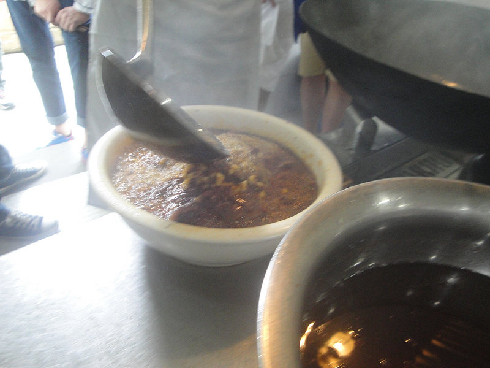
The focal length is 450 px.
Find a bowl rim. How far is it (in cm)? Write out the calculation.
Location: (196, 230)
Endpoints: (95, 189), (341, 186)
Size in the image = √((341 − 95)² + (189 − 186)²) = 246 px
Actual size ≈ 32.5 cm
Depth = focal length × actual size ÷ size in the image = 450 × 32.5 ÷ 246 = 59.5 cm
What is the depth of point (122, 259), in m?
0.671
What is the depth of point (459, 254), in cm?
50.3
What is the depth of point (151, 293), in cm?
62.7
